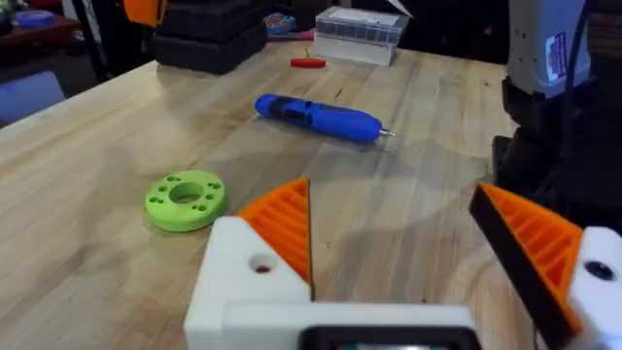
<question>How wide do my fingers need to spread to hold the blue screwdriver, in millimeters?</question>
<answer>41</answer>
<question>With the gripper opened to 60 mm, will the lime-green disc fit between the fingers? Return a boolean.</question>
<answer>false</answer>
<question>Figure out the length of the blue screwdriver. Measure in millimeters.</question>
<answer>228</answer>
<question>Need to know the nearer one: the blue screwdriver or the lime-green disc.</question>
<answer>lime-green disc</answer>
